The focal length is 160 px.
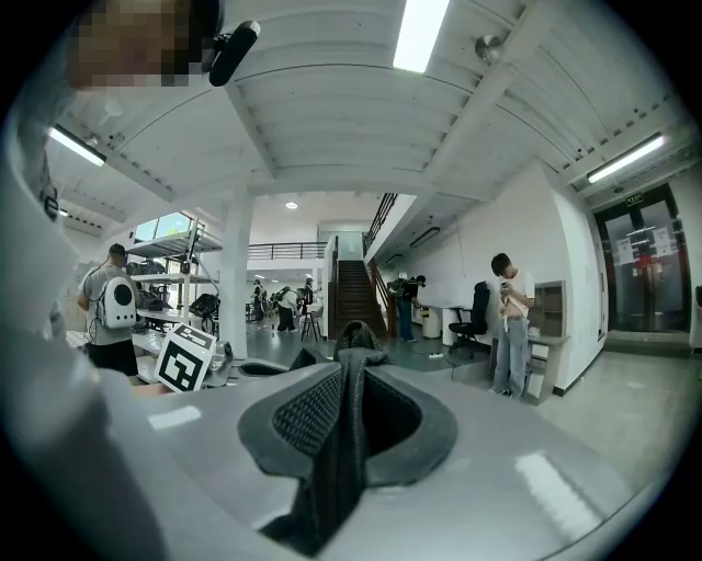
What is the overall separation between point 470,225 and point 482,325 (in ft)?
6.061

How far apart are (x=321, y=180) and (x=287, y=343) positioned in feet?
9.791

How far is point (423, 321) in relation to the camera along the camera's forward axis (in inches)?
142.18

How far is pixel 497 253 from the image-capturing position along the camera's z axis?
206.7cm

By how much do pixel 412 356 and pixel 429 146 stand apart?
2907 mm

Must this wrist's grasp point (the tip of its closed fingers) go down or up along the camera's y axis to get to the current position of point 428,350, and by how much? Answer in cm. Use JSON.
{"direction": "down", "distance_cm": 118.9}

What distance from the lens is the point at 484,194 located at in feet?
6.560

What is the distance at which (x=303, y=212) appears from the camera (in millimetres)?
6129

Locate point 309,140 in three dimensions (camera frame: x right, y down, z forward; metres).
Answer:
(-0.444, -1.511, 1.446)

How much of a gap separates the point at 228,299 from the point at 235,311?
0.153 meters

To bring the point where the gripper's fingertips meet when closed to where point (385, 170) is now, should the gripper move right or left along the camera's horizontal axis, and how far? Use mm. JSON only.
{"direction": "right", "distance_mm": 450}

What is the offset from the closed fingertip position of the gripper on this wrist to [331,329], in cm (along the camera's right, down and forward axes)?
(-42.7, 105.4, 352.5)

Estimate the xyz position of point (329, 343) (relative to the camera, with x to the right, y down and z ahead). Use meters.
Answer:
(-0.434, 1.284, 3.217)

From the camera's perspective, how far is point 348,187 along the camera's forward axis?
1973mm

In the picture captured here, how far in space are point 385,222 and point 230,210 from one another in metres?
3.196

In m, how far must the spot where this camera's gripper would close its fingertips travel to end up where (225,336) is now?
2.076

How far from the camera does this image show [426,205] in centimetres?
276.3

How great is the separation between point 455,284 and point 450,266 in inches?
16.95

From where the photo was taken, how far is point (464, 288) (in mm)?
2897

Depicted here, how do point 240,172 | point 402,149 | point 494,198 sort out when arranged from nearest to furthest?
point 402,149, point 240,172, point 494,198

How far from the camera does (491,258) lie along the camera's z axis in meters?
2.189

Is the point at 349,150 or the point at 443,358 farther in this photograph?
the point at 443,358

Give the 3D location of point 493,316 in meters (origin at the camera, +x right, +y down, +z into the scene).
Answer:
(2.273, 0.573, 2.139)

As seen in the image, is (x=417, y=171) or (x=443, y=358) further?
(x=443, y=358)

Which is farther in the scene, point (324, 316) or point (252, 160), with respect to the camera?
point (324, 316)

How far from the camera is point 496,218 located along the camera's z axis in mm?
2012

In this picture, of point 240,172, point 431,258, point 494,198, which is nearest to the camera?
point 240,172
